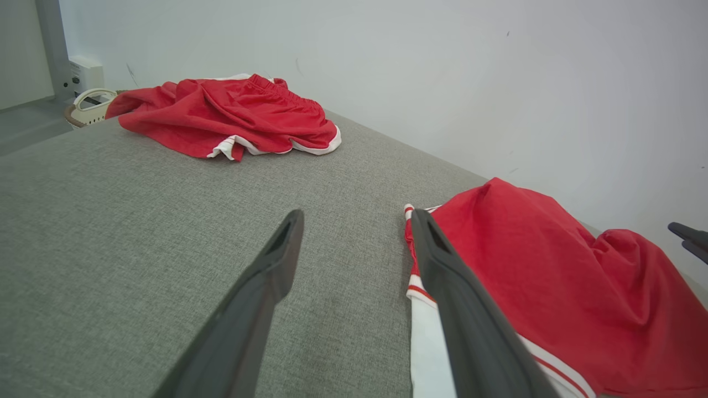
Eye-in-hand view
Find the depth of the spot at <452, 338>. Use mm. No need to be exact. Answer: around 66 mm
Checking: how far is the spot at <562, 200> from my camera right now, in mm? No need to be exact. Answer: around 633 mm
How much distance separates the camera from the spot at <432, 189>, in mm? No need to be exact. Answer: around 327 mm
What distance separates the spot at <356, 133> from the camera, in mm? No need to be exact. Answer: around 408 mm
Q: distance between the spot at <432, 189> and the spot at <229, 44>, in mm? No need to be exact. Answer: around 579 mm
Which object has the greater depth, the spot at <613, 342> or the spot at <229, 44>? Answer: the spot at <229, 44>
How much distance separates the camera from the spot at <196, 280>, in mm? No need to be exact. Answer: around 165 mm
